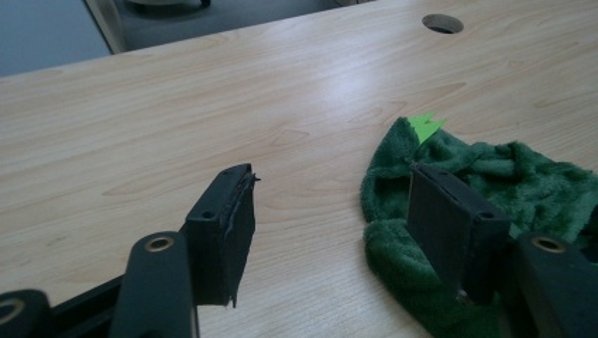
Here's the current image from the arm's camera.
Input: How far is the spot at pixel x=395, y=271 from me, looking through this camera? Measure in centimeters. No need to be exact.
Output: 16 centimeters
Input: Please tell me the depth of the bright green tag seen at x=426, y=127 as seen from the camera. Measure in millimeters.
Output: 220 millimeters
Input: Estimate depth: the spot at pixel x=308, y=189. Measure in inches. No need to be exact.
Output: 9 inches
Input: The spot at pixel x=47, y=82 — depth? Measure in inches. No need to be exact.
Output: 11 inches
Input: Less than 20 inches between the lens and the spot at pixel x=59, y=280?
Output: yes
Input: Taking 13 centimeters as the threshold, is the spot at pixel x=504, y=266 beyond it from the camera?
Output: no
